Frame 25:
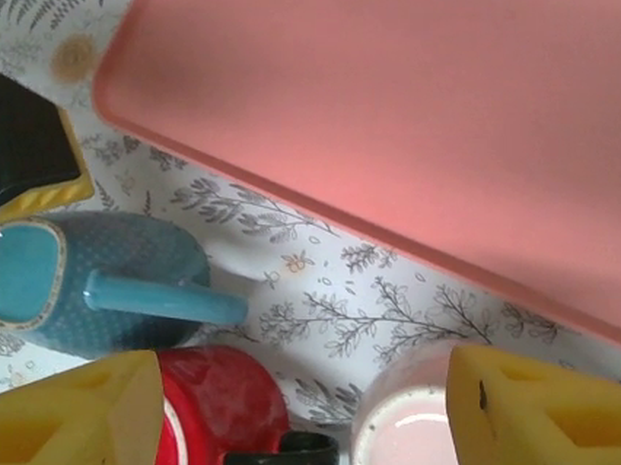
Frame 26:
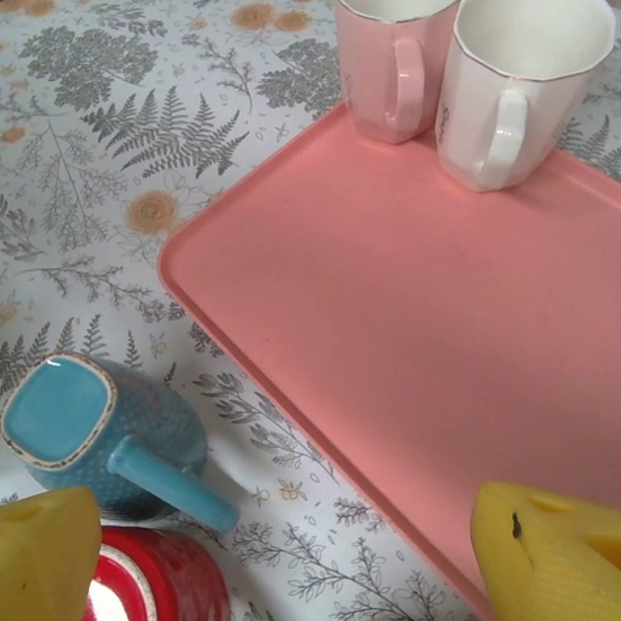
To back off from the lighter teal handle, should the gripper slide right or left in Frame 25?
Right
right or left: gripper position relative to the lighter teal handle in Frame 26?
Right
